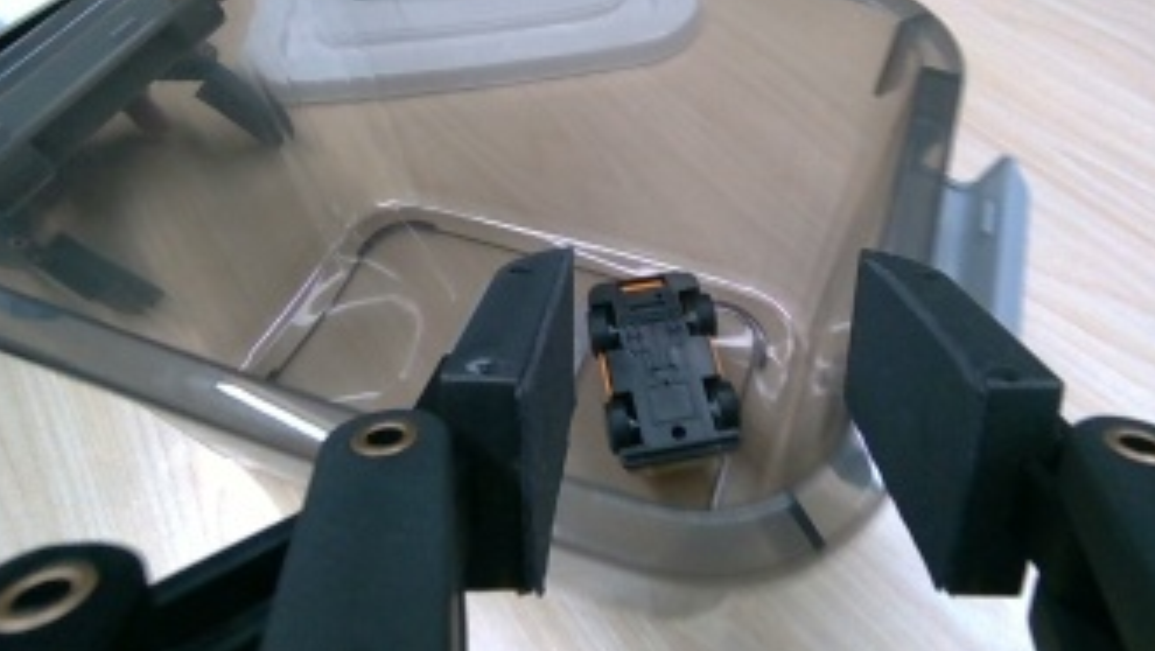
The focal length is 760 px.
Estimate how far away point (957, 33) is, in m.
0.382
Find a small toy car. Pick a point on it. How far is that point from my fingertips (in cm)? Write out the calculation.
Where the fingertips would meet: pixel (698, 310), depth ≈ 11.2 cm
Small toy car: pixel (659, 365), depth ≈ 24.3 cm
Forward = object depth − fingertip depth = 24.3 − 11.2 = 13.1 cm
Right of the fingertips ≈ -0.2 cm
Down from the fingertips ≈ 2.7 cm
Total distance = √(forward² + right² + down²) = √(13.1² + (-0.2)² + 2.7²) = 13.4 cm
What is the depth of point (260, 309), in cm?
29.8
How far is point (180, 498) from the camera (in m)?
0.256
